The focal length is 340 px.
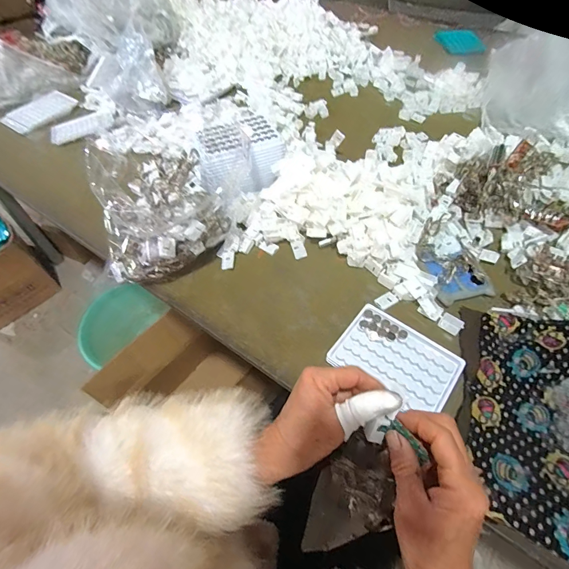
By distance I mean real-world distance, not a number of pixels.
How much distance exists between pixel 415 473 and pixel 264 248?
350 millimetres

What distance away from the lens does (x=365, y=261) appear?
1.607 ft

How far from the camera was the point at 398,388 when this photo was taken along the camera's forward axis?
0.38 metres

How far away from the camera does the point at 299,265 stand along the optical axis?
0.50 metres

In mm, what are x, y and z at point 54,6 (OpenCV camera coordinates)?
(-560, -676, 830)

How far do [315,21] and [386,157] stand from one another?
0.56 m

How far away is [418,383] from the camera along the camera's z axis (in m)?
0.38

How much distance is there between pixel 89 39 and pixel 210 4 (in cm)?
37.9

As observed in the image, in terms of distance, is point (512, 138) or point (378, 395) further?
point (512, 138)

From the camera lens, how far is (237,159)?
525 mm

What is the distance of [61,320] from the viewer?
4.287 feet

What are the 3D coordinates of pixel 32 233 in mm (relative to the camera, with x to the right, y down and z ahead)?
(-981, -199, 1330)

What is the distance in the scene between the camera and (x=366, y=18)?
1.10 metres

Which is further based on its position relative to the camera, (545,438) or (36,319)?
(36,319)

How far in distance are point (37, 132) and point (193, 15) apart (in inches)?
23.01

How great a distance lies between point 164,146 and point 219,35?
46.2cm

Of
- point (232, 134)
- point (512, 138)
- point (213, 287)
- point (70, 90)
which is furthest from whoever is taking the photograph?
point (70, 90)

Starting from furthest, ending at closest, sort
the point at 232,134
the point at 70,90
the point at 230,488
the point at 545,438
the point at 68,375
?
the point at 68,375, the point at 70,90, the point at 232,134, the point at 545,438, the point at 230,488

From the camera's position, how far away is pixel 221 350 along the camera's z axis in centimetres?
115.0

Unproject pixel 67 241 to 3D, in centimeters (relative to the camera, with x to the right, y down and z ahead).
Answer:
(-85.2, -17.0, 134.5)

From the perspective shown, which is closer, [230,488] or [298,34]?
[230,488]

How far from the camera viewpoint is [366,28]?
1.03 meters

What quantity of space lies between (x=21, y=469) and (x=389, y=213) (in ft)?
1.58
